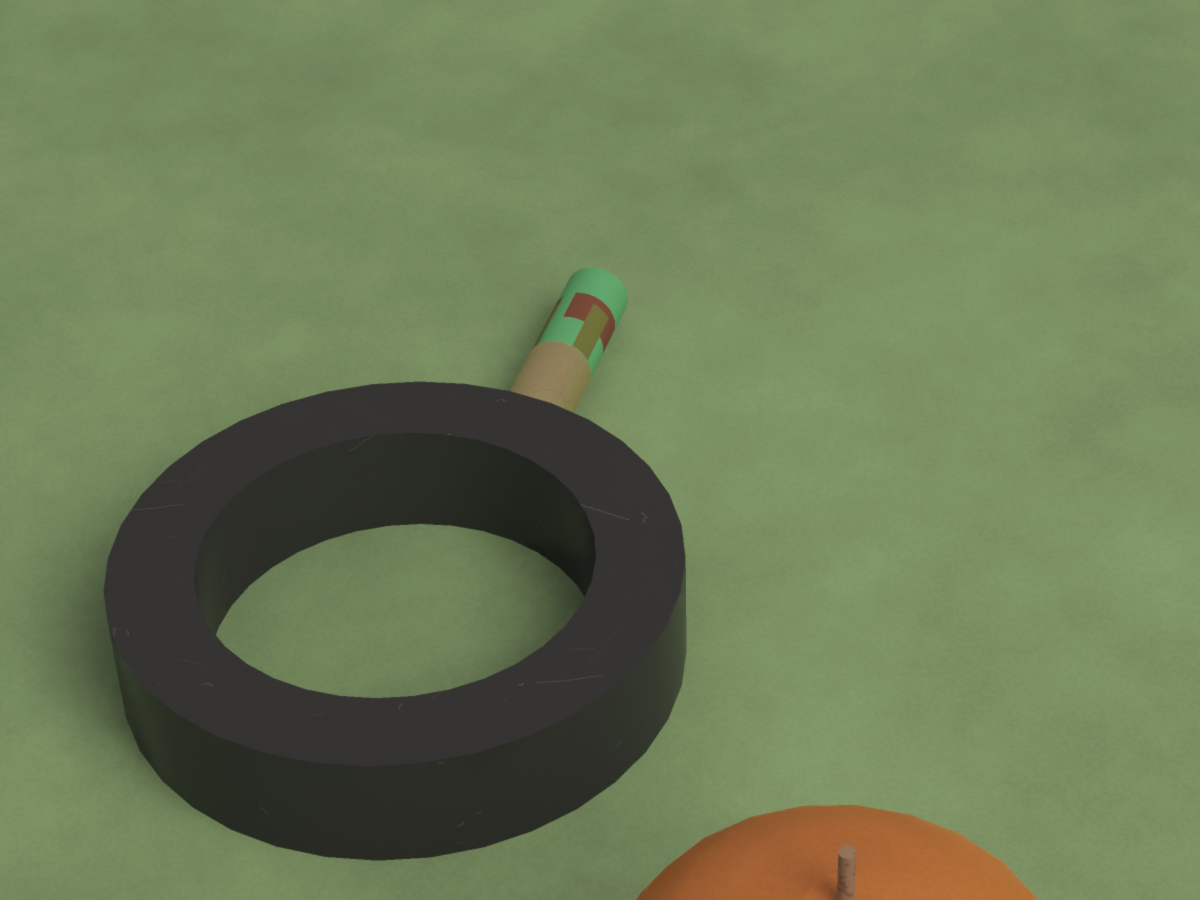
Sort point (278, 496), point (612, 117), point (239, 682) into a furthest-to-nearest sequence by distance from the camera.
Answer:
point (612, 117)
point (278, 496)
point (239, 682)

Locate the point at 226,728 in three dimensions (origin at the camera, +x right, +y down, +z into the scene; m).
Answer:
(-0.066, 0.049, 0.477)

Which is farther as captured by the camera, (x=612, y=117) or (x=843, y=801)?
(x=612, y=117)

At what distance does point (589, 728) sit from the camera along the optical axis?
1.586 feet

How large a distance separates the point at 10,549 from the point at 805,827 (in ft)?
0.727

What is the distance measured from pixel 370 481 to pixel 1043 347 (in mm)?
155

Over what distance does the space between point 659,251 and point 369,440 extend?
0.381ft

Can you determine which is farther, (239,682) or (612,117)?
(612,117)

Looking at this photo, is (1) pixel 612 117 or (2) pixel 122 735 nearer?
(2) pixel 122 735

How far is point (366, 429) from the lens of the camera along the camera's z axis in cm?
54.3

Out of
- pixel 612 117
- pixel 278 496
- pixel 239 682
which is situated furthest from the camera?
pixel 612 117

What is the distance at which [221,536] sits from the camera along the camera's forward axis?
1.729 feet

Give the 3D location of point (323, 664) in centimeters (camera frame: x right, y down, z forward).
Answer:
(-5.4, 4.2, 52.4)

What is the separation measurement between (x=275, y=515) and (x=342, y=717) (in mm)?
73

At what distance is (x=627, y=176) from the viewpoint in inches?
25.82

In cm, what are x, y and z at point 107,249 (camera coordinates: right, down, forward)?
(-11.6, -4.7, 63.8)

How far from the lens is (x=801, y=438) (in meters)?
0.575

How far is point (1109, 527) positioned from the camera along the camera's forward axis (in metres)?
0.550

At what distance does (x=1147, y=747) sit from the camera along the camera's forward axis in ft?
1.643

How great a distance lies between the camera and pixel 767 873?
1.268 feet

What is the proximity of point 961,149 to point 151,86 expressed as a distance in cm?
20.7

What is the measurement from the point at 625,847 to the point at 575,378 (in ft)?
0.412

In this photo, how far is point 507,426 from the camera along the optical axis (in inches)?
21.34
